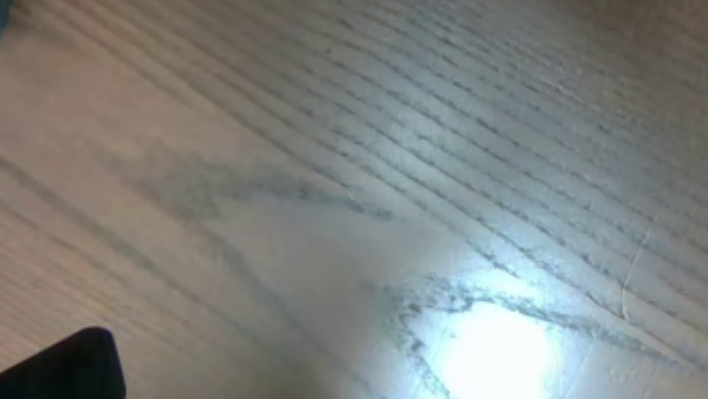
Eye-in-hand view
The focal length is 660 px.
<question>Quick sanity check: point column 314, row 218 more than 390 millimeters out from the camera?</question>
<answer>No.</answer>
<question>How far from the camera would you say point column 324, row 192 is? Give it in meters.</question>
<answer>Maybe 0.244 meters.</answer>
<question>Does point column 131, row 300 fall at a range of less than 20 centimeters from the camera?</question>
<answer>No.</answer>
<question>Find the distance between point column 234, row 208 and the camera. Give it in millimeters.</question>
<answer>That's 262 millimeters.</answer>
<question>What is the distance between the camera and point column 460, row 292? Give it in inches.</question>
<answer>9.4 inches, roughly.</answer>
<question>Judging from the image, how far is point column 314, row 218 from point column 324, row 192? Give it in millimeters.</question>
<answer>12 millimeters</answer>
